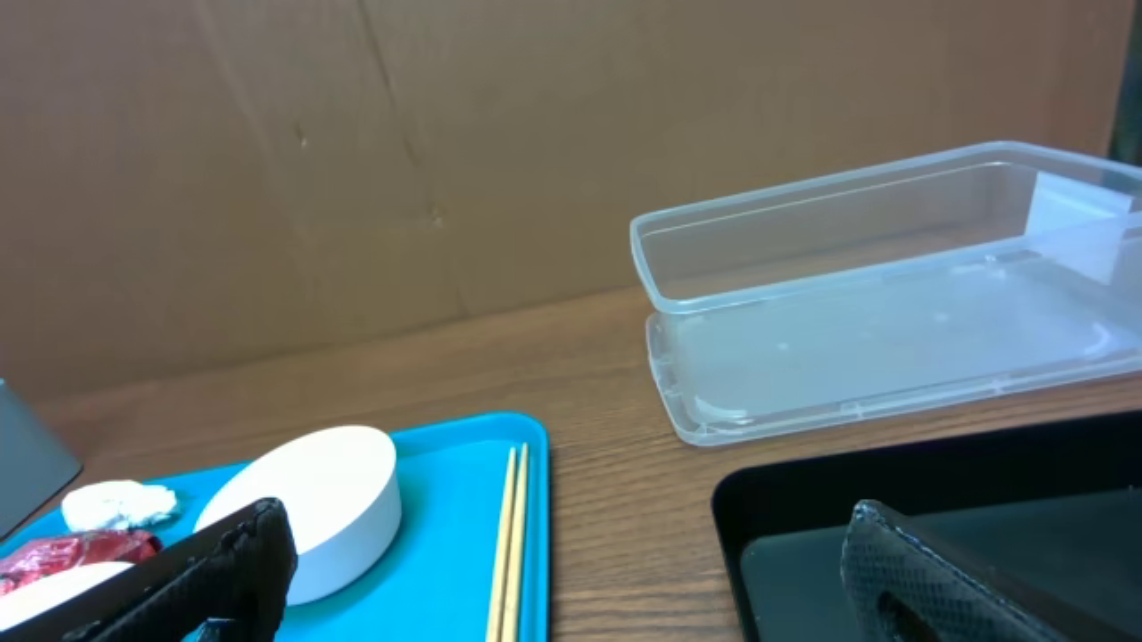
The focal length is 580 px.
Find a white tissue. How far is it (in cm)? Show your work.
Pixel: (120, 505)
Edges: (61, 507), (175, 502)
Size in the image = √((175 − 61)² + (507 − 502)²) = 114 px
Actual size ≈ 8.6 cm
Distance from the camera = focal length × actual size / size in the image = 580 × 8.6 / 114 = 43.8 cm
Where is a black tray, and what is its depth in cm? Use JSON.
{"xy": [1064, 457], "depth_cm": 27.9}
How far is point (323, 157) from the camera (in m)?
0.574
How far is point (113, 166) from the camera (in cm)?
57.7
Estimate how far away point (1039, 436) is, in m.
0.277
